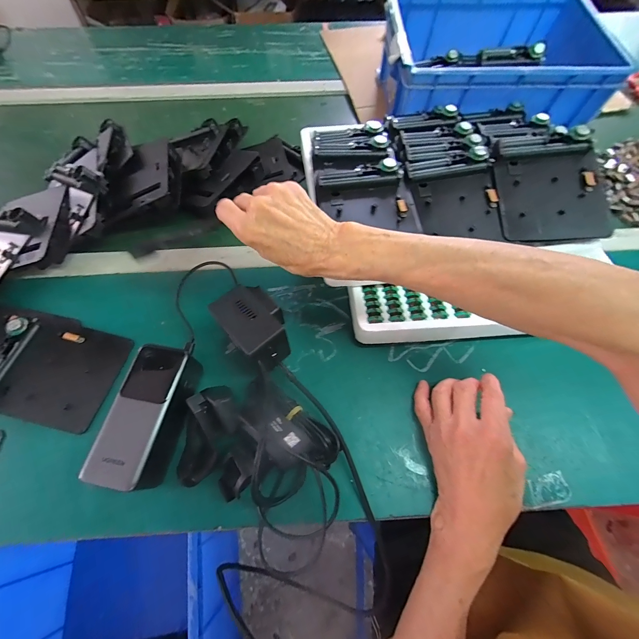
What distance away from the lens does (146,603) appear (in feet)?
2.793

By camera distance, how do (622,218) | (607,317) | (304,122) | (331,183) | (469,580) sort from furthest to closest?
(304,122), (622,218), (331,183), (469,580), (607,317)

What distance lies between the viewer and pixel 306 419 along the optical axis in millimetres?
303

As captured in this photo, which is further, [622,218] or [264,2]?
[264,2]

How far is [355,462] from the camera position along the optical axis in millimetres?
309

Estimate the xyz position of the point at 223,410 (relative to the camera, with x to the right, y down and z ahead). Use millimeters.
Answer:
(-83, 80, 260)

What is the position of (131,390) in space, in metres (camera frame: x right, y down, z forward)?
(-0.181, 0.069, 0.287)

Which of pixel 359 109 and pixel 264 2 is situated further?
pixel 264 2

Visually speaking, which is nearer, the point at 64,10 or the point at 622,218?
the point at 622,218

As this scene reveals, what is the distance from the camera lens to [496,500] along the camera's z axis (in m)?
0.241

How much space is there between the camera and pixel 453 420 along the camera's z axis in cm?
27.7

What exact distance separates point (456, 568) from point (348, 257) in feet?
0.894

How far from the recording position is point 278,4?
59.48 inches

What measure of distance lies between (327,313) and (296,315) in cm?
3.9

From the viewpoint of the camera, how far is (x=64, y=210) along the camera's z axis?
41.4cm

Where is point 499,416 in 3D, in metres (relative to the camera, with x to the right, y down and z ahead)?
(0.161, 0.086, 0.265)

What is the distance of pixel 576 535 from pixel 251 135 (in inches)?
32.29

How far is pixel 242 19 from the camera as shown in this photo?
153.1 centimetres

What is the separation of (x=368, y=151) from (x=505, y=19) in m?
0.482

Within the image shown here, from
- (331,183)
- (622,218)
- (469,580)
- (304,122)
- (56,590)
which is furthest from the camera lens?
(56,590)

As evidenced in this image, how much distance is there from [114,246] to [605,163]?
809mm

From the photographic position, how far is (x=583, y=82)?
0.439 m
